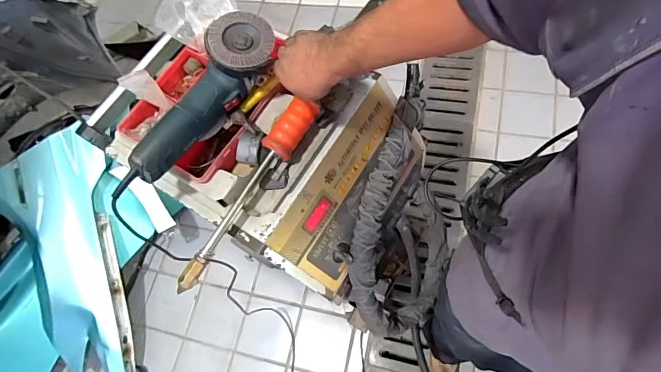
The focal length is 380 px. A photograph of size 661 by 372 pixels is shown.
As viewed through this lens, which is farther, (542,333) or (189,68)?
(189,68)

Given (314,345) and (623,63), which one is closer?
(623,63)

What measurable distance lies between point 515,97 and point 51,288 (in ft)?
6.21

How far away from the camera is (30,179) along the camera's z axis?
4.700ft

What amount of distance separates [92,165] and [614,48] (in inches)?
63.69

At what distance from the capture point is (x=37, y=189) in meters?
1.43

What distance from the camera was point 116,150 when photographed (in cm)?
70.9

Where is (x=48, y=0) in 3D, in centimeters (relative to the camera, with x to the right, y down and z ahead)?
(-105.4, -69.3, 147.4)

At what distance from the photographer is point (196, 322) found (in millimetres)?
1440

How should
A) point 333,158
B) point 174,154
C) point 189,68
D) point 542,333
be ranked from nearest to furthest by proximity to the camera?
1. point 542,333
2. point 174,154
3. point 333,158
4. point 189,68

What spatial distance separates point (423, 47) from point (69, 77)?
75.19 inches

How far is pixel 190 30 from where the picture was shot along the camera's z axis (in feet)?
2.37

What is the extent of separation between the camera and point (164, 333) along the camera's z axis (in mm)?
1460

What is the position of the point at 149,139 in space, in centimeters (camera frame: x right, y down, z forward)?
(-26.2, -6.7, 56.6)

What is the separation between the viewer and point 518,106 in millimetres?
1556

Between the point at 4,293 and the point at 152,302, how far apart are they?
470 mm

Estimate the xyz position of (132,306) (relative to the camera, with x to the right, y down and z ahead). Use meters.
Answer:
(-0.739, 0.451, 1.456)

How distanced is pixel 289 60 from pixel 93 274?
130.6 cm

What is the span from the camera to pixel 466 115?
1.60 meters

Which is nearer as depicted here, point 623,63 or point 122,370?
point 623,63

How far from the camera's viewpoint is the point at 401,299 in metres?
0.87

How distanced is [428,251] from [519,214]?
44.6cm

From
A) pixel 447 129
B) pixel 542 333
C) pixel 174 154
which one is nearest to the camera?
pixel 542 333
